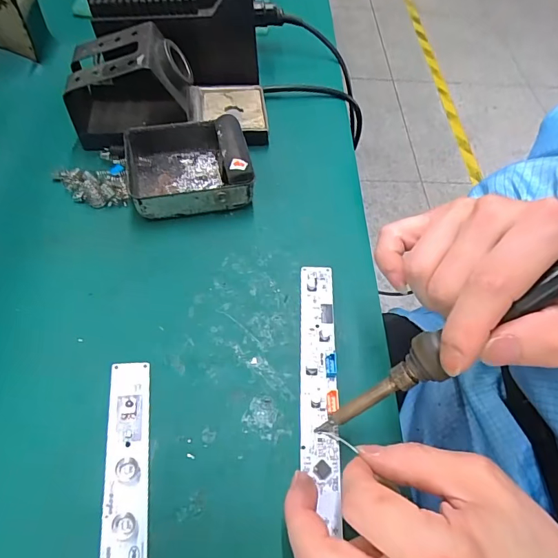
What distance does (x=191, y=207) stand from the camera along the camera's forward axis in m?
0.317

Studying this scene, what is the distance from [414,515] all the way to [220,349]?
147mm

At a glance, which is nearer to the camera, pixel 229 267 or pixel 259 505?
pixel 259 505

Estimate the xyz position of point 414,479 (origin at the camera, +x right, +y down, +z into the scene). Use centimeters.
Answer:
(6.3, 9.3, 19.3)

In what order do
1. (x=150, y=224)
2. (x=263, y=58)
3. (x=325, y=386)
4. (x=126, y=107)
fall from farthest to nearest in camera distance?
(x=263, y=58), (x=126, y=107), (x=150, y=224), (x=325, y=386)

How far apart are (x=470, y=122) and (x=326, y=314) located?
5.307ft

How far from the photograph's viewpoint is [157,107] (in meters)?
0.391

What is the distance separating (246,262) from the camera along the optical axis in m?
0.306

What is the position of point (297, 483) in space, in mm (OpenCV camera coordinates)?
(9, 101, 205)

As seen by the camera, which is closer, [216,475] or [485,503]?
[485,503]

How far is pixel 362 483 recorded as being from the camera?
0.588 feet

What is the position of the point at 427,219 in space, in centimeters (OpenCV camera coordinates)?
(8.1, -3.2, 22.6)

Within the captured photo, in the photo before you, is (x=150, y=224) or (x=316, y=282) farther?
(x=150, y=224)

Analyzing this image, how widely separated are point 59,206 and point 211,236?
0.125 m

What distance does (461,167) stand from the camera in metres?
1.455

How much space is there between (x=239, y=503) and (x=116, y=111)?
34.8 cm

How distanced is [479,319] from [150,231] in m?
0.236

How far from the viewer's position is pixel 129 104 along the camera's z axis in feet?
1.284

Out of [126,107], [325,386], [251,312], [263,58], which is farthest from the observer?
[263,58]

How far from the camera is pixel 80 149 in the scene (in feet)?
1.172

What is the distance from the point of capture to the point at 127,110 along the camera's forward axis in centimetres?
38.9

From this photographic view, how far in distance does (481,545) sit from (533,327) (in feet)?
0.283

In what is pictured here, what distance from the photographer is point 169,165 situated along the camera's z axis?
35.2cm
